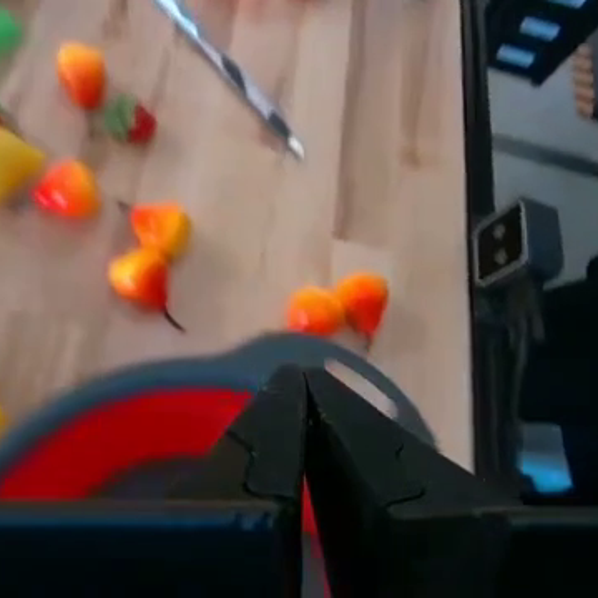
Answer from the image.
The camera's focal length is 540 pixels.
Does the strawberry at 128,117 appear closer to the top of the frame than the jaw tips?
Yes.

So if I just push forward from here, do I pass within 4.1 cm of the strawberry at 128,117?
No

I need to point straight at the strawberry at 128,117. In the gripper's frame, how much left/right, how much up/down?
Shift 8.3 cm left and 5.0 cm up.

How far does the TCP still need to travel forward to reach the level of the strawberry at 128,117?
24.5 cm from the fingertips.

